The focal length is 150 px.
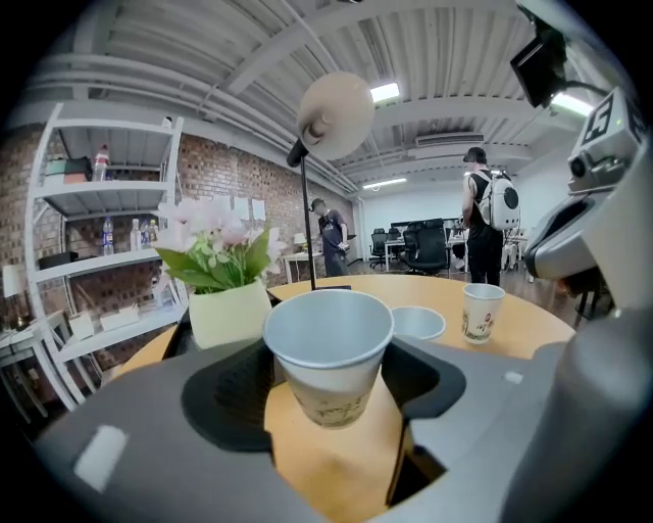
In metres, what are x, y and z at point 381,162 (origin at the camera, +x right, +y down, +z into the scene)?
(1.249, -2.177, 2.953)

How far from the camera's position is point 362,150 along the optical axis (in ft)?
9.678

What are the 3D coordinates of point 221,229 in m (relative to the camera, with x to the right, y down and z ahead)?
(-0.111, -0.035, 0.147)

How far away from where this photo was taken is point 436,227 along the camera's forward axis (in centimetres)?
208.1

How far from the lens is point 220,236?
5.87 inches

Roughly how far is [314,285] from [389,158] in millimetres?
3841

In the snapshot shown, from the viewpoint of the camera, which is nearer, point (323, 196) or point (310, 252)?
point (310, 252)

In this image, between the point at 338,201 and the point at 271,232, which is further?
the point at 338,201

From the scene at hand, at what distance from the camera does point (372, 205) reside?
4.769 m

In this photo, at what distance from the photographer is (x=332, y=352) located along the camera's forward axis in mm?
120

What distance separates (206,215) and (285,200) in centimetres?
261.5

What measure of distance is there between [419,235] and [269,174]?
2.611m

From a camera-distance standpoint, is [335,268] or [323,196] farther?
[323,196]

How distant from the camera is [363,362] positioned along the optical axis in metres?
0.071

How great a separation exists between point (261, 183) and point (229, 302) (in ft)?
7.796

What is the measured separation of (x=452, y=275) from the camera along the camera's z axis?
105.54 inches

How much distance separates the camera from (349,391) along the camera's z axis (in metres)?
0.076

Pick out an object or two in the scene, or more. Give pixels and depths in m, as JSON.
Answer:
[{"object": "cup", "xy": [330, 351], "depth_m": 0.120}]
